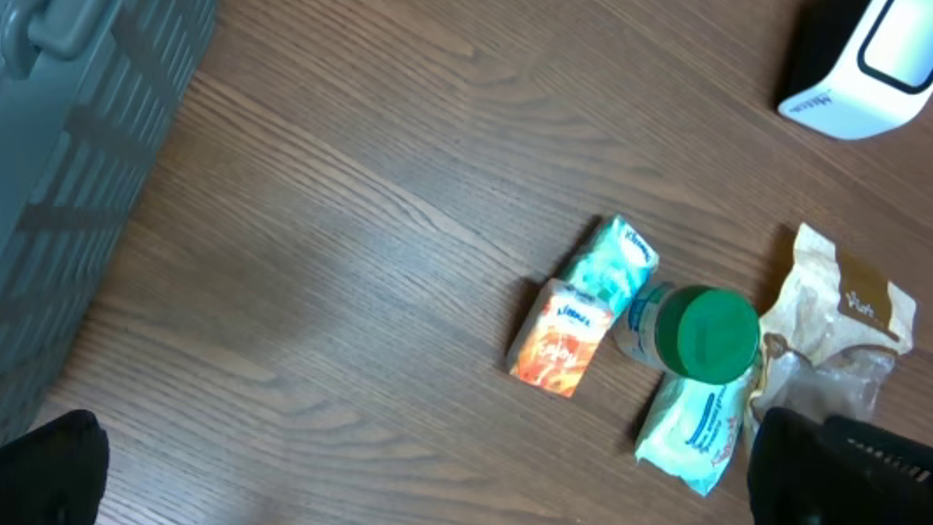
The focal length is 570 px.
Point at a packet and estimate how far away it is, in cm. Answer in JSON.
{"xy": [837, 322], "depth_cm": 45.7}
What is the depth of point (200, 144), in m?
0.393
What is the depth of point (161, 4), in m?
0.225
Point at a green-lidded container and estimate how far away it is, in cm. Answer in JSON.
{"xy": [685, 329], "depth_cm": 37.6}
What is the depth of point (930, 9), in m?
0.420
